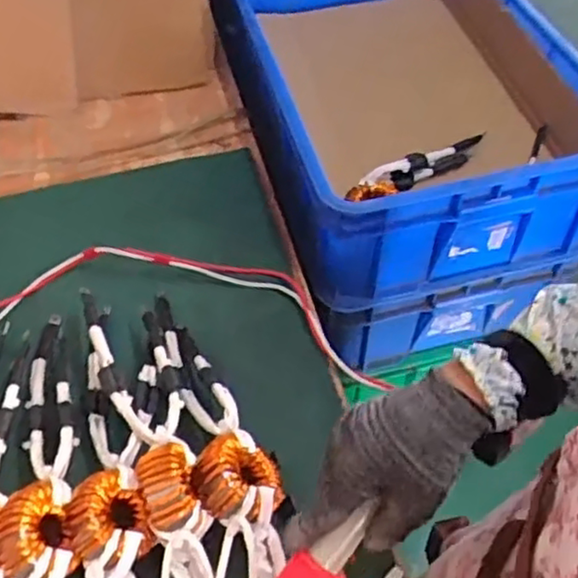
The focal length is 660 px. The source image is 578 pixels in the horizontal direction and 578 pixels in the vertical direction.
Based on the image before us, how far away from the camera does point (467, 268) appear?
865mm

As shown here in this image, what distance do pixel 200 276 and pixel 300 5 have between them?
57.1cm

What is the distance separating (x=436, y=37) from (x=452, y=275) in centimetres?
58.3

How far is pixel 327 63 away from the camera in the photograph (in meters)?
1.239

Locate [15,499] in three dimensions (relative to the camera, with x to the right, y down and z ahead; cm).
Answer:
(-22.5, 17.2, 55.7)

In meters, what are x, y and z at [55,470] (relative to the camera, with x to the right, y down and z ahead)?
(-0.207, 0.160, 0.600)

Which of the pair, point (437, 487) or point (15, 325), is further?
point (15, 325)

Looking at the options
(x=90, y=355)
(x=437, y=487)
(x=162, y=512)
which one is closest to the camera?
(x=437, y=487)

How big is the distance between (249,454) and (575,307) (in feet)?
1.032

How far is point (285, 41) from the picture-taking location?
116.2 centimetres

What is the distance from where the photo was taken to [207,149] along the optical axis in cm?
93.5

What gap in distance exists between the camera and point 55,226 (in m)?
0.849

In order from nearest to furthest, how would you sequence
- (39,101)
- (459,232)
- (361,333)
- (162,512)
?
(162,512)
(459,232)
(361,333)
(39,101)

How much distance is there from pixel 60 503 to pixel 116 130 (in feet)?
1.839

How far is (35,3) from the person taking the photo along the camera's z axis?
90.3 cm

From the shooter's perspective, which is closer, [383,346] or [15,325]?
[15,325]

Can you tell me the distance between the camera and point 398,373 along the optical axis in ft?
3.334

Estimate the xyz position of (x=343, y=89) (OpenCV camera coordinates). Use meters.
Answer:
(0.112, -0.405, 1.316)

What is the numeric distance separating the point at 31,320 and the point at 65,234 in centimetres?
13.1

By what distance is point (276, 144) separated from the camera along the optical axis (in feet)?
3.015

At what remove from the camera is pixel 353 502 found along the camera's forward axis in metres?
0.433

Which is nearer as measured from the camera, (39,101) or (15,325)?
(15,325)

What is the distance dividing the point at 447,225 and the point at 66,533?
512 millimetres
